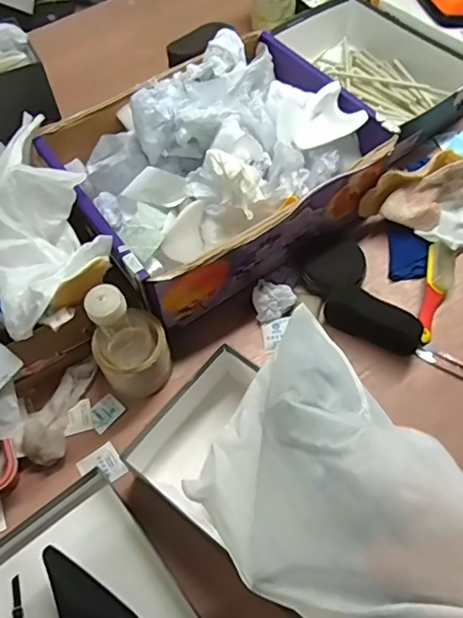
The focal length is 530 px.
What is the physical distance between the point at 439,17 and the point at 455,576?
0.85 meters

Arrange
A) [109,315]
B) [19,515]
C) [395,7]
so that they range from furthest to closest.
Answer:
1. [395,7]
2. [19,515]
3. [109,315]

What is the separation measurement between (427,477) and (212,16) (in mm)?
1051

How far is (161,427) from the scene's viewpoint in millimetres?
648

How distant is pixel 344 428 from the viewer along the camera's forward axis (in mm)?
376

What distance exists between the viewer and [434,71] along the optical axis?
0.91 m

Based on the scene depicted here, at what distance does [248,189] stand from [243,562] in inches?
17.41

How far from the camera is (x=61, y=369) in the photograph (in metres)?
0.68

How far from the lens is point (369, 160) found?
0.68 m

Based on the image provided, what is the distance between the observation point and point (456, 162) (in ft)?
2.42

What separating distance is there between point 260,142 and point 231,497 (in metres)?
0.51

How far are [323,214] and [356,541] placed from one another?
0.48m

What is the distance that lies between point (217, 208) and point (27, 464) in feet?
1.34

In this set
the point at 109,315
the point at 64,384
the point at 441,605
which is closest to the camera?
the point at 441,605

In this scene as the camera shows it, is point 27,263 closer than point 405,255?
Yes

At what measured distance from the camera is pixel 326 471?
36.8 centimetres

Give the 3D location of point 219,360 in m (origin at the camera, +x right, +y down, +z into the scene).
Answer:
(-0.016, 0.068, 0.690)

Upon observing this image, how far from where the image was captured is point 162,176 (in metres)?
0.72

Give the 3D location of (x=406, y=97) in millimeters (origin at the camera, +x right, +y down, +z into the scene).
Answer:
(299, -360, 903)

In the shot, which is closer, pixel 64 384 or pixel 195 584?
pixel 195 584

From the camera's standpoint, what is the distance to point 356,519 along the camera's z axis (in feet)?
1.13

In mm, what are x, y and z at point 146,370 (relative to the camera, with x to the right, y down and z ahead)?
(-100, 72, 618)

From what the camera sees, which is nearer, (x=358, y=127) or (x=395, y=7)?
(x=358, y=127)
